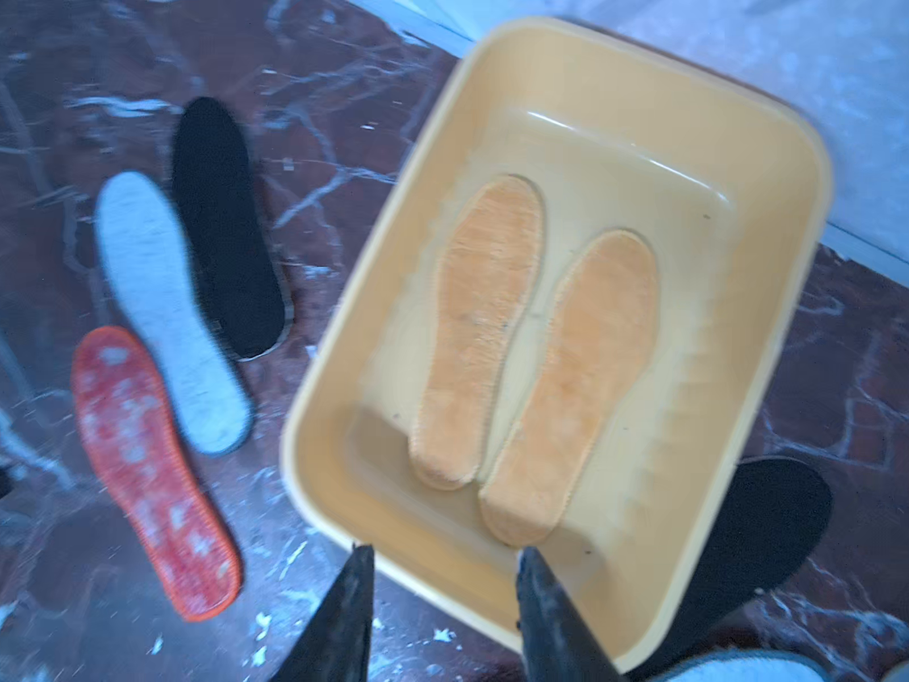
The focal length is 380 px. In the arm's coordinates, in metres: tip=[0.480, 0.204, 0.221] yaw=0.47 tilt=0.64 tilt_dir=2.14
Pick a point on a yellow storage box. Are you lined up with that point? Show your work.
Yellow storage box: pixel (604, 101)
Spot straight below the gripper: (461, 464)
Error right in the picture ≈ 0.108 m
Error up in the picture ≈ 0.252 m
Picture right, in the arm's axes = (cos(yaw), sin(yaw)) = (cos(0.47), sin(0.47)) = (0.892, 0.453)
Picture up, in the arm's axes = (-sin(yaw), cos(yaw)) = (-0.453, 0.892)
Move = error right × picture right + error up × picture up = 0.108 × (0.892, 0.453) + 0.252 × (-0.453, 0.892) = (-0.018, 0.274) m
Target = tip + move = (0.480, 0.204) + (-0.018, 0.274) = (0.462, 0.478) m
Length of the move = √((-0.018)² + 0.274²) = 0.275 m
Lined up (within 0.02 m)? 0.275 ≥ 0.02, so no
